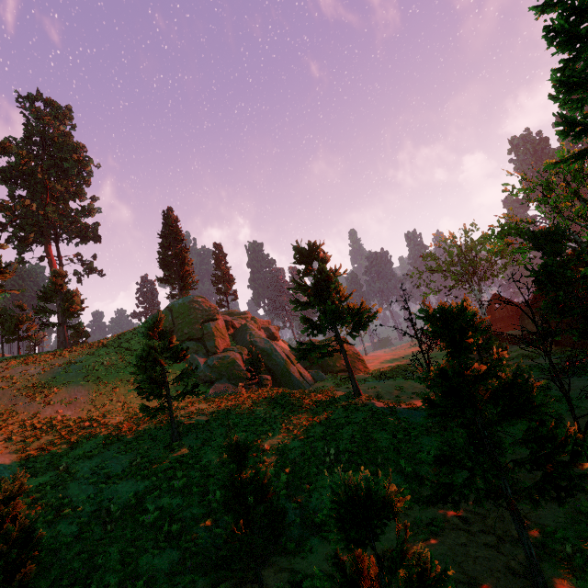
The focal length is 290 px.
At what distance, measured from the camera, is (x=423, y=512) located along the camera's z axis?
9.31 metres

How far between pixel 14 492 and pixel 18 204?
46904 millimetres

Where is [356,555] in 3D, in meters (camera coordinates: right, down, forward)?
(0.71, 2.93, 3.30)

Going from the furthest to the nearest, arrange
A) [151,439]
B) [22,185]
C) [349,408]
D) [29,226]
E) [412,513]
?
[22,185]
[29,226]
[349,408]
[151,439]
[412,513]

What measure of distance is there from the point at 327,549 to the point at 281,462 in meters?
4.46

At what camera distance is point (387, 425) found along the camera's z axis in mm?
14945

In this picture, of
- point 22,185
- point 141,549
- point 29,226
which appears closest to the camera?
point 141,549

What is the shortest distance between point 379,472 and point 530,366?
1050 inches

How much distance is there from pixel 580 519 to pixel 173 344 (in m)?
15.3

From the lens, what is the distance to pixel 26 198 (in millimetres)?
42156

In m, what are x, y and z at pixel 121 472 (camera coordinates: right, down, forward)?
(-6.86, 7.11, 11.70)

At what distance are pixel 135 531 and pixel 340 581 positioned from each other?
30.3 ft

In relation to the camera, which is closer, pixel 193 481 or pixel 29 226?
pixel 193 481

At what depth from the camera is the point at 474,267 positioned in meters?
38.4

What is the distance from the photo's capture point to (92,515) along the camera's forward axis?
9641mm

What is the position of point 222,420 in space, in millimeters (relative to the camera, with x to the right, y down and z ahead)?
(-3958, 7023, 16344)

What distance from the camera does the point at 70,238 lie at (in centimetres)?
4506

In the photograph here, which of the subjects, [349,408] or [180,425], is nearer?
[180,425]

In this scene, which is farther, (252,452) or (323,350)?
(323,350)

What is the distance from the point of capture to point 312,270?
21.6 metres

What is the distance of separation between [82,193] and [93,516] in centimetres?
5065

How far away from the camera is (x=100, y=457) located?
491 inches

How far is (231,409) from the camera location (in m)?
18.1
